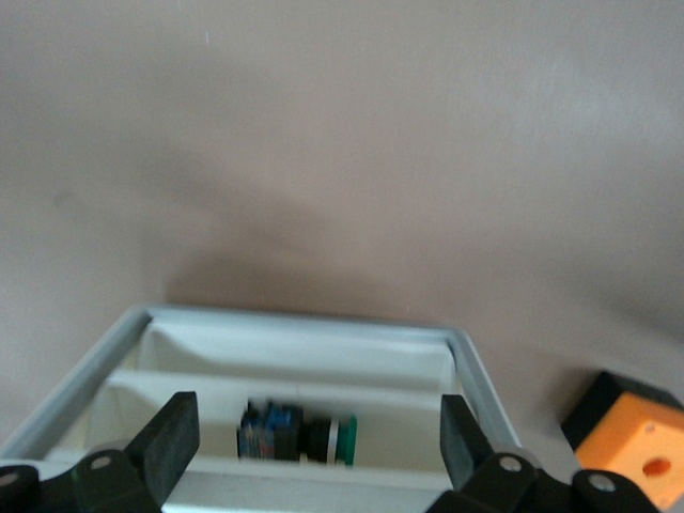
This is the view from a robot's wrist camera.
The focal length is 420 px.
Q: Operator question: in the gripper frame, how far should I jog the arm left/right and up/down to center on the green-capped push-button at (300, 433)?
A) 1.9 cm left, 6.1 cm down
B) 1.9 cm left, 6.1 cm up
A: A)
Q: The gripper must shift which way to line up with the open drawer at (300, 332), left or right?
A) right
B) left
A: B)
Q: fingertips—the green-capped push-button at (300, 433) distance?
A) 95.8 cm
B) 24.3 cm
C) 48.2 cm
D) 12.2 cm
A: D)
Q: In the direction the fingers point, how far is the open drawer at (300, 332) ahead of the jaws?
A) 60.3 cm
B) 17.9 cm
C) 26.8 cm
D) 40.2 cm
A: B)
